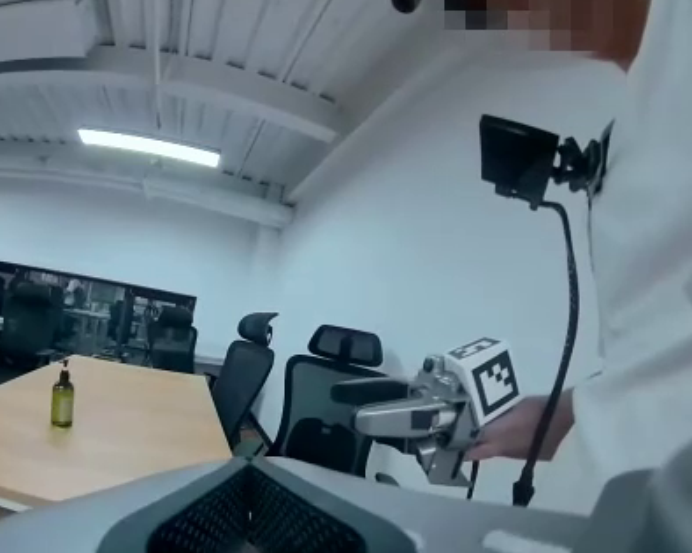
**How far would I have to move to get from the point at column 332, row 139 to the point at column 192, row 176 in a straight line, in feet?**
5.5 ft

**How far would I have to move to get from the point at column 243, row 225 to the point at column 36, row 283 in a straight line, in feet?**
7.3 ft

**How far would I have to move to get from the point at column 122, row 355 to the point at column 44, row 269 in a straight line, in feet?**
4.4 ft

**I want to know how far the point at column 192, row 176 is from the camera. I need it in feet.**
8.4 ft

**Say the depth of the point at column 36, row 283. I need it in feet.**
3.4 ft

**What's the distance from my viewpoint to the point at column 243, row 225, in feet?**
9.8 ft

**Tell me the distance between the camera and the point at column 122, row 355. I need it in feet.**
7.1 ft

**Let me know the depth of the point at column 369, row 311. I need it in feet.**
4.5 ft

